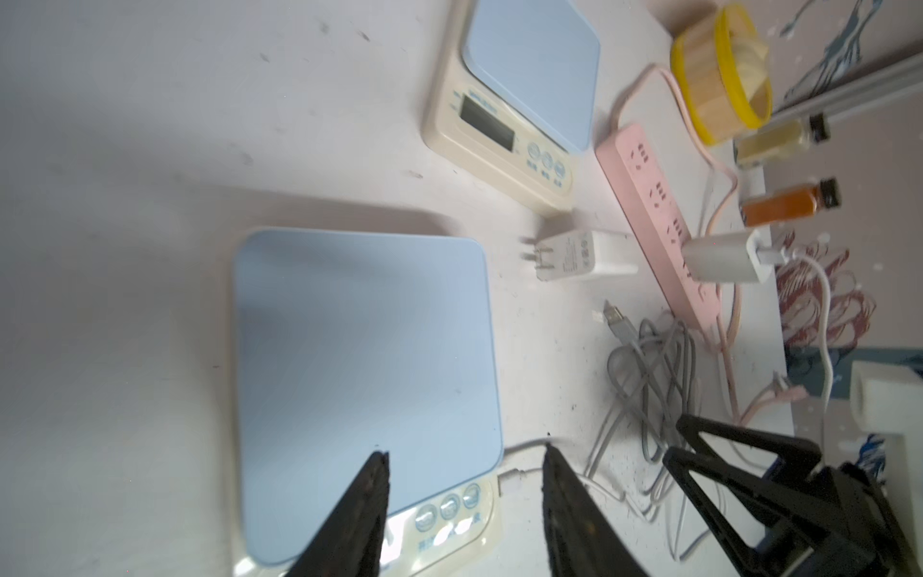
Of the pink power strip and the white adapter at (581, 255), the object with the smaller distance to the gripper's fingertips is the white adapter.
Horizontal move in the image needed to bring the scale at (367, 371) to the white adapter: right.
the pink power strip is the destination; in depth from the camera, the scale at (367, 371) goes farther
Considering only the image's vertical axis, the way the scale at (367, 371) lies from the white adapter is down.
